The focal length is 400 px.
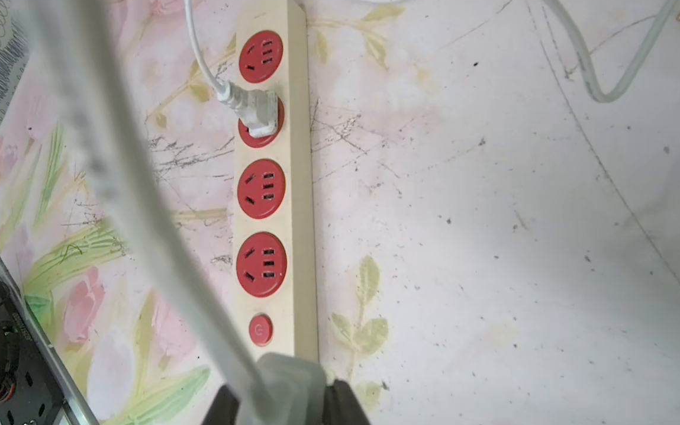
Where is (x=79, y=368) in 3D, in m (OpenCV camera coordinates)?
(-0.238, 0.132, 0.340)

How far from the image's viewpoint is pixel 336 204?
26.4 cm

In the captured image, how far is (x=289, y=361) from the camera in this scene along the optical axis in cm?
8.7

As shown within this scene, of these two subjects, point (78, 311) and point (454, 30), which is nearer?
point (454, 30)

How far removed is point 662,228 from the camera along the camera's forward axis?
202 mm

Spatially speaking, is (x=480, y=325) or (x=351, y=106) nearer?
(x=480, y=325)

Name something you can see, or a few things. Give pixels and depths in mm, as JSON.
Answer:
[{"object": "power strip", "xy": [301, 199], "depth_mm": 256}, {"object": "flower-printed table cover", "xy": [516, 261], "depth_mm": 221}, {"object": "grey plug", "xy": [279, 415], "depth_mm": 79}]

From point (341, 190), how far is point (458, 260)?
0.263ft

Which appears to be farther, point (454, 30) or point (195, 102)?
point (195, 102)

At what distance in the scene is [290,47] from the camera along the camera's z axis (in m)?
0.265

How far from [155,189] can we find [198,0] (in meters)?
0.372

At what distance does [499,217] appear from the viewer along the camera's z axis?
0.227 metres

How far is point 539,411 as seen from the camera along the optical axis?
210 millimetres

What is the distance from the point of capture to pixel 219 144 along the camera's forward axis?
1.025 ft

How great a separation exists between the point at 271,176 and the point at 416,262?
0.100m

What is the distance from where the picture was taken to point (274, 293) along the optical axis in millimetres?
240

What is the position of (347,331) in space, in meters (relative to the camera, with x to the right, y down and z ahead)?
(0.002, 0.066, 0.250)

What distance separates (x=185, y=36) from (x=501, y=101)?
10.97 inches
